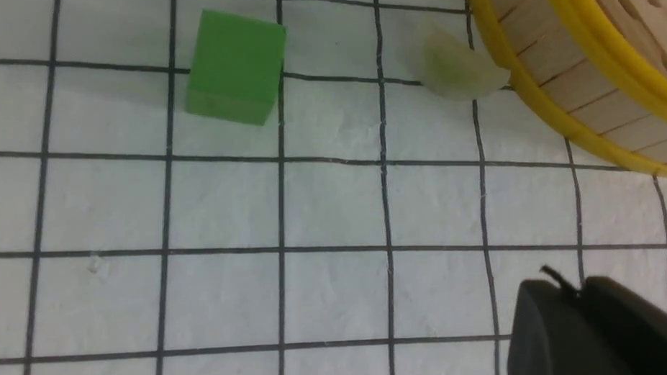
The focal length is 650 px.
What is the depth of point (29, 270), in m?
0.251
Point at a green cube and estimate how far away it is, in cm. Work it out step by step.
Position in the image: (237, 67)
Endpoints: (226, 120), (247, 17)
Apparent span = sqrt((247 - 226)^2 + (120 - 17)^2) = 105 px
Actual span: about 4.4 cm
Distance from the camera = focal length * actual span / apparent span = 650 * 4.4 / 105 = 27.2 cm
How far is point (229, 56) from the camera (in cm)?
25.6
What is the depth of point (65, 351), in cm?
24.8
